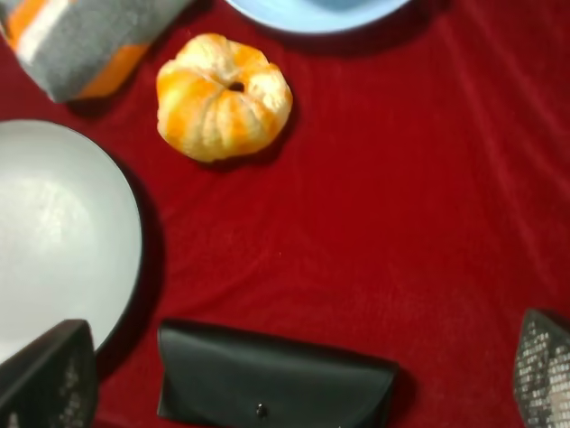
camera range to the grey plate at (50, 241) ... 45.9 cm
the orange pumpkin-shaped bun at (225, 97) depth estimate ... 42.6 cm
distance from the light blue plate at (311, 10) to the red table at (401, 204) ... 18.1 cm
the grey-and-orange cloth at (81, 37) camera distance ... 44.5 cm
